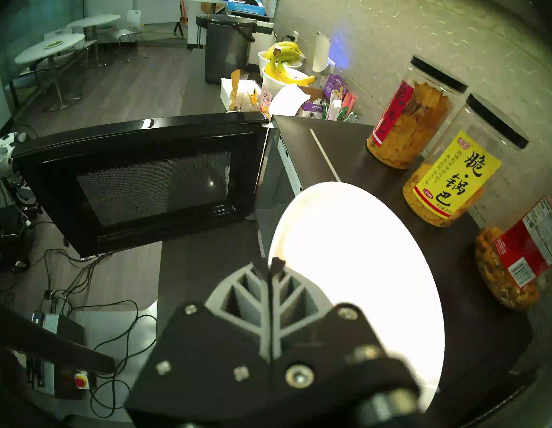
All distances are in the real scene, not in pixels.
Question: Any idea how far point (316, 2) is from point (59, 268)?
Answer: 205.1cm

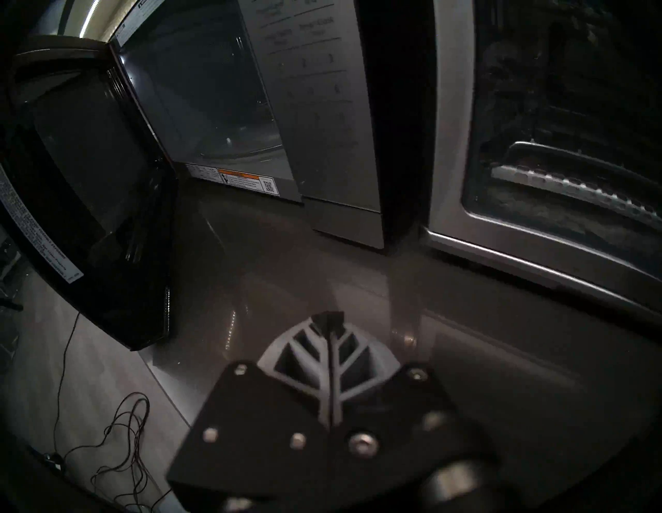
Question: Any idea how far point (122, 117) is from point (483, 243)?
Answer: 56.8cm

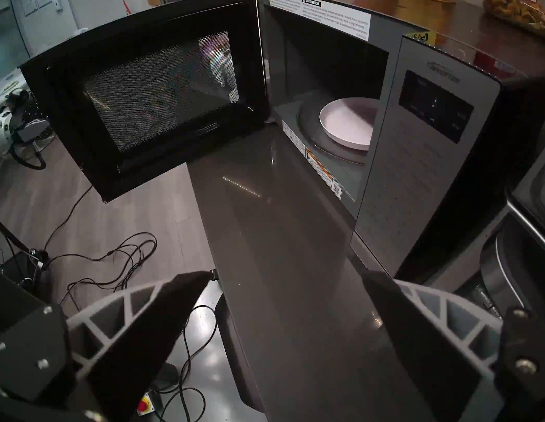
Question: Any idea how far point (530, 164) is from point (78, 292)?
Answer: 180.7cm

